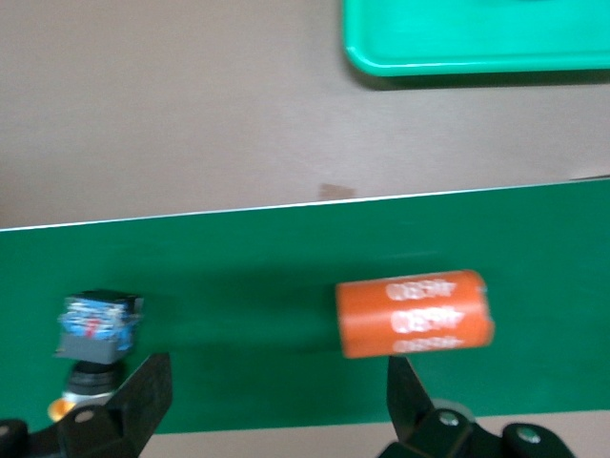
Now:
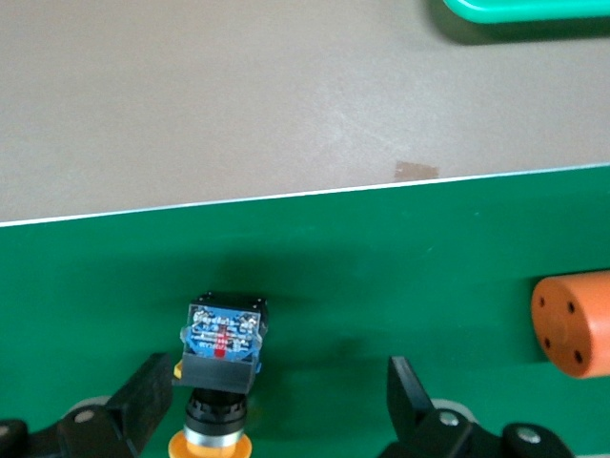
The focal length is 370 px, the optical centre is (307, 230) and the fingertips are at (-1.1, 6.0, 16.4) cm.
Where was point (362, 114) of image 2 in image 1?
[292, 145]
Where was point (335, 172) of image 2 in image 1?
[271, 191]
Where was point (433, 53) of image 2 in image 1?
[350, 97]
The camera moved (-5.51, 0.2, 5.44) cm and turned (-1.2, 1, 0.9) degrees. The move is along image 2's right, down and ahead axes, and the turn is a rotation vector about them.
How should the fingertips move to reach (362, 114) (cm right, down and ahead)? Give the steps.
Same point in image 1: (292, 145)
Lens distortion: small
Without the rotation = (292, 145) rotated by (1.2, -1, -0.9) degrees = (284, 137)
Disparity in x = 284 - 362 = -78 px
Pixels from centre = 284 - 307 = -23 px
Depth = (focal length * move right - pixels from centre * move ahead) / disparity = (370 * (-5.51) - (-23) * 5.44) / (-78) = (-2038.7 - (-125.12)) / (-78) = -1913.58 / (-78) = 24.5 cm
Right of the camera = (x - centre x) * depth / focal length = (362 - 307) * 24.5 / 370 = 3.6 cm
Down from the camera = (y - centre y) * depth / focal length = (114 - 230) * 24.5 / 370 = -7.7 cm
From the fingertips = (right, down, depth) - fingertips = (3.6, -7.7, 24.5) - (-1.1, 6.0, 16.4) = (4.7, -13.7, 8.1) cm
Would the fingertips close on that exact spot? no
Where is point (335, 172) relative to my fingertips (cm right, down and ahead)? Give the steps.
Same point in image 1: (271, 191)
Lens distortion: small
Without the rotation = (271, 191) rotated by (1.2, -1, -0.9) degrees = (264, 184)
Disparity in x = 264 - 335 = -71 px
Pixels from centre = 264 - 307 = -43 px
Depth = (focal length * move right - pixels from centre * move ahead) / disparity = (370 * (-5.51) - (-43) * 5.44) / (-71) = (-2038.7 - (-233.92)) / (-71) = -1804.78 / (-71) = 25.4 cm
Right of the camera = (x - centre x) * depth / focal length = (335 - 307) * 25.4 / 370 = 1.9 cm
Down from the camera = (y - centre y) * depth / focal length = (172 - 230) * 25.4 / 370 = -4.0 cm
From the fingertips = (right, down, depth) - fingertips = (1.9, -4.0, 25.4) - (-1.1, 6.0, 16.4) = (3.0, -10.0, 9.0) cm
Would the fingertips close on that exact spot? no
